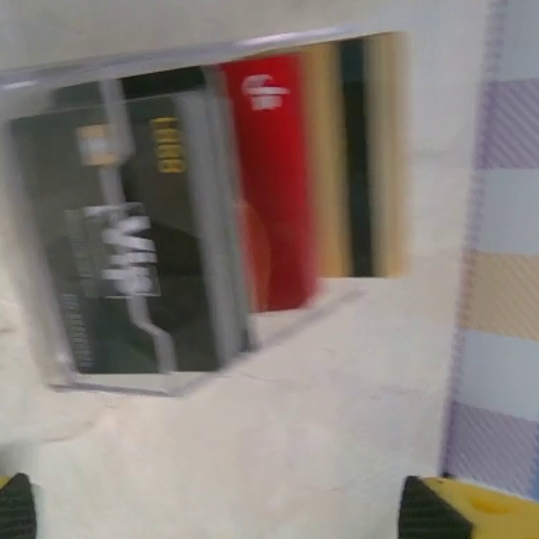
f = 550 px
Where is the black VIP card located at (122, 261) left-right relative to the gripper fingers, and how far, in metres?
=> 0.028 m to the left
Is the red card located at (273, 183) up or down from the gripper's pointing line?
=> up
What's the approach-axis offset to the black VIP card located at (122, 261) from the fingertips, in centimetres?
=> 8.9 cm
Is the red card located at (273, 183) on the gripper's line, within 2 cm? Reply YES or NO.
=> NO
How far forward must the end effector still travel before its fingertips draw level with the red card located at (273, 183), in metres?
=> 0.113 m
